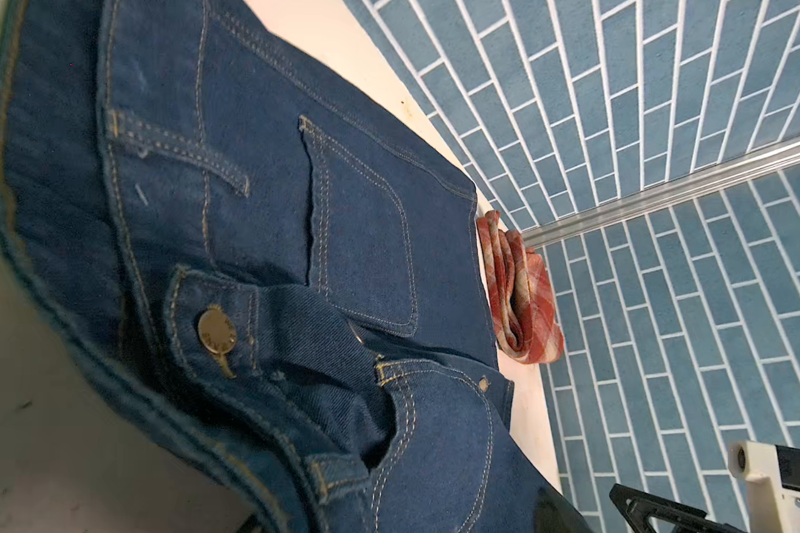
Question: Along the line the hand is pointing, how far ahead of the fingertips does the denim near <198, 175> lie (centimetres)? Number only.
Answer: 9.7

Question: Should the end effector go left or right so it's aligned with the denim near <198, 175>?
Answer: left

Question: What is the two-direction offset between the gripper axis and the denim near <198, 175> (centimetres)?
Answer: left: 8.8 / up: 6.3

